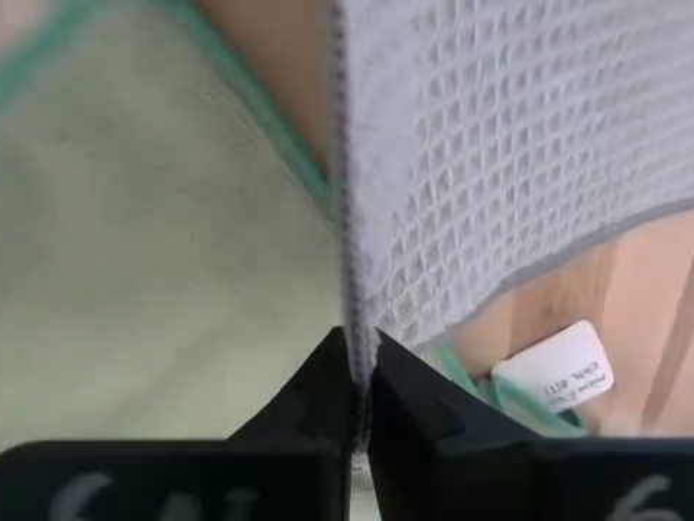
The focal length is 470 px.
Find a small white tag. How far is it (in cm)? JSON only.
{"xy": [561, 369], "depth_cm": 20.8}
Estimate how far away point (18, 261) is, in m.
0.121
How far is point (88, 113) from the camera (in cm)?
11.0
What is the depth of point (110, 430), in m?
0.155
